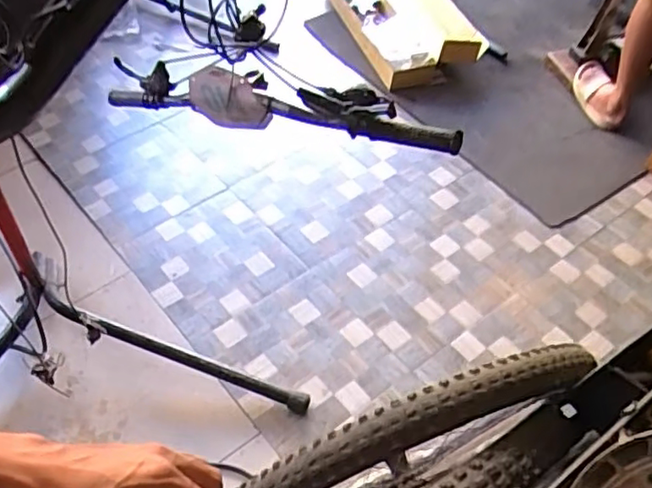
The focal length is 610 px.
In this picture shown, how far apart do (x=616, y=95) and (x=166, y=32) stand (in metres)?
1.500

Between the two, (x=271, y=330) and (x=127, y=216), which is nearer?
(x=271, y=330)

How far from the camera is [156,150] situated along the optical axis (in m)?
1.946

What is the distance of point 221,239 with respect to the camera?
1.733m

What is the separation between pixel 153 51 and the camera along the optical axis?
218.1cm

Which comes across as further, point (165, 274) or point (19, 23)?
point (165, 274)

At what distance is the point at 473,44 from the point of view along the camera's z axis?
2083 millimetres

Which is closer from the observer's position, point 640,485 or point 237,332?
point 640,485

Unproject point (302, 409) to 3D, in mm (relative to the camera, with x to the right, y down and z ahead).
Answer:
(-58, 388, 1398)

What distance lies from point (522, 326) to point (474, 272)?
18.9 centimetres

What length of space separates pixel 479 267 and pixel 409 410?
1058mm

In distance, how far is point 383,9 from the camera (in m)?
2.215

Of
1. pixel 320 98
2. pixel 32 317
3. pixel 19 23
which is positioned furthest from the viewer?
pixel 32 317

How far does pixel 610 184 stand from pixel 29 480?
1877 millimetres

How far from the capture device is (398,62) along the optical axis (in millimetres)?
2109

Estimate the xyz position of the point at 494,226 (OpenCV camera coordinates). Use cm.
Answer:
(46.7, -4.2, 179.3)

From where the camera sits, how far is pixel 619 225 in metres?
1.845

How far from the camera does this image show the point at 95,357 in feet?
4.695

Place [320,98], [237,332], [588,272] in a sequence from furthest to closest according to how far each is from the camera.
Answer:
[588,272] → [237,332] → [320,98]

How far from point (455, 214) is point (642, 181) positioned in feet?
1.831

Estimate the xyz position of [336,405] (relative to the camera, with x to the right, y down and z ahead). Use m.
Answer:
(0.022, 0.407, 1.503)

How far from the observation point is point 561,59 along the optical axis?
2.151 metres

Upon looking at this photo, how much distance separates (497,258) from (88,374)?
1132mm
